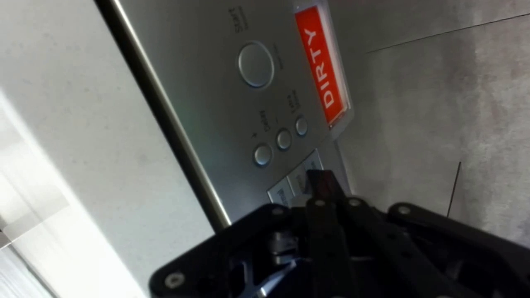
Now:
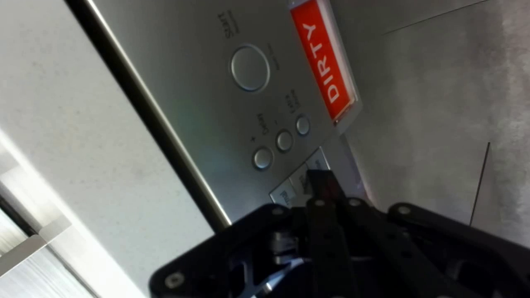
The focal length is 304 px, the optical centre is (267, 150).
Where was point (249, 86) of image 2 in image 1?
[254, 82]
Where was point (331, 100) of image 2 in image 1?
[326, 105]
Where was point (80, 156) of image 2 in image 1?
[85, 135]
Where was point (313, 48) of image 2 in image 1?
[312, 53]
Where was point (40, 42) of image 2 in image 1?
[54, 14]
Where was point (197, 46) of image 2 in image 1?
[208, 37]
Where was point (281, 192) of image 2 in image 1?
[278, 190]
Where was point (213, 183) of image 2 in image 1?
[214, 176]
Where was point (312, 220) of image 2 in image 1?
on the gripper
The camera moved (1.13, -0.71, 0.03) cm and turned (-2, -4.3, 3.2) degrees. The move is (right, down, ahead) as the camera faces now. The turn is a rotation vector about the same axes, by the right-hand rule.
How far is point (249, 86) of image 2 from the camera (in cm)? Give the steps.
In image 1: (254, 82)
Lens distortion: small
With the camera's turn undone = (254, 82) rotated by (2, 4.3, -3.2) degrees = (273, 71)
Disparity in x = 273 − 249 = 24 px
Pixels from centre = 273 − 267 = 6 px
Depth = (focal length × move right − pixels from centre × move ahead) / disparity = (304 × 1.13 − 6 × 0.03) / 24 = (343.52 − 0.18) / 24 = 343.34 / 24 = 14.3 cm
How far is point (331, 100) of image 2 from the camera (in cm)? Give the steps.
In image 1: (326, 105)
Lens distortion: small
With the camera's turn undone = (326, 105) rotated by (2, 4.3, -3.2) degrees = (348, 89)
Disparity in x = 348 − 331 = 17 px
Pixels from centre = 348 − 267 = 81 px
Depth = (focal length × move right − pixels from centre × move ahead) / disparity = (304 × 1.13 − 81 × 0.03) / 17 = (343.52 − 2.43) / 17 = 341.09 / 17 = 20.1 cm
